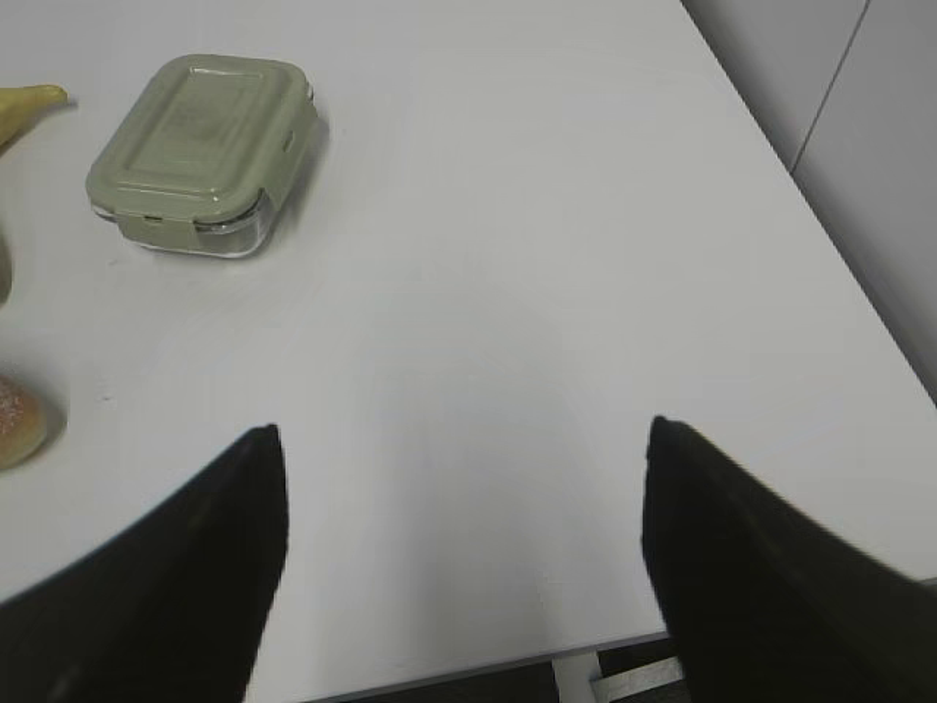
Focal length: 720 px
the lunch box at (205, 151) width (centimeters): 10.8
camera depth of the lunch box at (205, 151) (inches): 16.1
